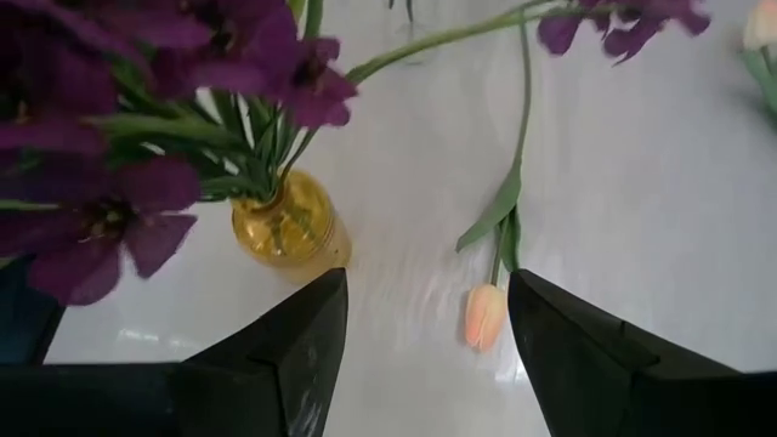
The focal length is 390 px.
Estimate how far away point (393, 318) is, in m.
0.31
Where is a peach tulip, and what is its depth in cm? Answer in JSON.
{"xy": [486, 315], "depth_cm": 27.8}
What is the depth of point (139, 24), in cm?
6.3
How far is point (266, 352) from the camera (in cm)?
6.1
